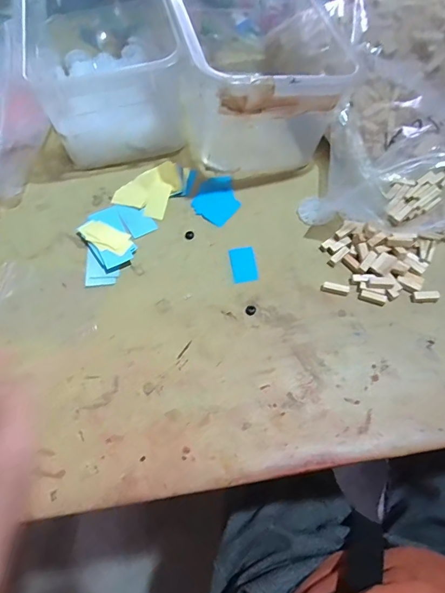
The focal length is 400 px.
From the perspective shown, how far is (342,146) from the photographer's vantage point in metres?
0.466

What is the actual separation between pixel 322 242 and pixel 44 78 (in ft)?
1.222

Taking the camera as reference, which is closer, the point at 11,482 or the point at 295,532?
the point at 11,482

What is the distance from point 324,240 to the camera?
447 millimetres

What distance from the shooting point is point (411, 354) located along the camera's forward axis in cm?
38.8

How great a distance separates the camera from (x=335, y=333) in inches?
15.60

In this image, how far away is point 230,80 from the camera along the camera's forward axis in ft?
1.191

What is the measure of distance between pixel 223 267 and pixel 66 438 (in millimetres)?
223

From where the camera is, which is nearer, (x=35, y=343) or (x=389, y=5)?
(x=35, y=343)

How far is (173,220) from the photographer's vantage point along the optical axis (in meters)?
0.464

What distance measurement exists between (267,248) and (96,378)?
0.726 feet

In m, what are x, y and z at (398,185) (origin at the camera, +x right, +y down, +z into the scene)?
(0.208, -0.131, 0.476)

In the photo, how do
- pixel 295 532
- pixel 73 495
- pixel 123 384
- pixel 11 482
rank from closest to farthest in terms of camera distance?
pixel 11 482 → pixel 73 495 → pixel 123 384 → pixel 295 532

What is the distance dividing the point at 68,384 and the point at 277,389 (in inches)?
7.55

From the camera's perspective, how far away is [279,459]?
1.094ft

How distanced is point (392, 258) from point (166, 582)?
0.879 meters

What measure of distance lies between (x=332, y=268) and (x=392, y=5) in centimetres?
34.2

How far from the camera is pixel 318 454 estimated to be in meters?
0.336

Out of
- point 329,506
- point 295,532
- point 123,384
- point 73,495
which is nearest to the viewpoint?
point 73,495

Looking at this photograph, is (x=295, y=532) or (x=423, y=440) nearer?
(x=423, y=440)

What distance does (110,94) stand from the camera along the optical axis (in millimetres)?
480

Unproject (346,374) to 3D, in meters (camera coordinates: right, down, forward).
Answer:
(0.115, 0.072, 0.375)

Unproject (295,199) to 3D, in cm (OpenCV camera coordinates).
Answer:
(8.7, -11.5, 47.7)
